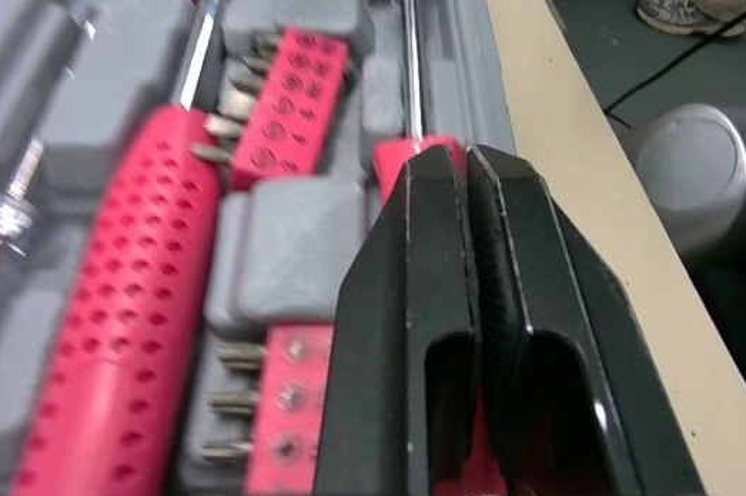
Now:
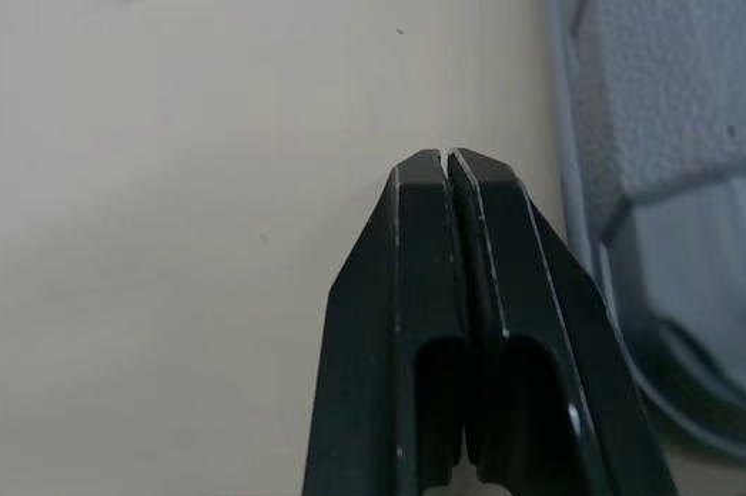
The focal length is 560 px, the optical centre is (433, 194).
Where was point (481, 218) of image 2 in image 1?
on the gripper
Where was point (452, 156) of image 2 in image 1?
on the gripper
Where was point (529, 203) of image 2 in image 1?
on the gripper
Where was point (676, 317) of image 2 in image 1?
out of view
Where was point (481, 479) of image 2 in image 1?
on the gripper
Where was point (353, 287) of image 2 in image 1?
on the gripper
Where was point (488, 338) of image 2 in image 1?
on the gripper
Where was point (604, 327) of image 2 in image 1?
on the gripper
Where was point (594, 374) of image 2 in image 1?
on the gripper
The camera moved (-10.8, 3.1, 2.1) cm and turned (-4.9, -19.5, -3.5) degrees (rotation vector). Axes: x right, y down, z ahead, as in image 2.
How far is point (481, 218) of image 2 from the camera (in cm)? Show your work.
Same point in image 1: it moves with the camera, so can't triangulate
Depth ≈ 6.9 cm
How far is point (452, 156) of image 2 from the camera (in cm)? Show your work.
Same point in image 1: it moves with the camera, so can't triangulate
Depth ≈ 7.7 cm
